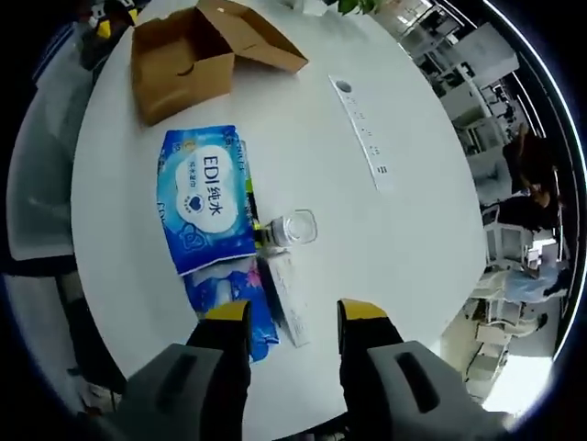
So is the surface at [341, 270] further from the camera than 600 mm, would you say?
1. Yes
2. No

2

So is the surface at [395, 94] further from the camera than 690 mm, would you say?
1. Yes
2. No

2

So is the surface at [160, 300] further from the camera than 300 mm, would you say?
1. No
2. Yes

1

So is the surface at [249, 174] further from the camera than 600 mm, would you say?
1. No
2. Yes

1

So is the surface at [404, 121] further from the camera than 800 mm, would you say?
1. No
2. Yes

1

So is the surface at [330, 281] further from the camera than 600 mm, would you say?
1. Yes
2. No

2

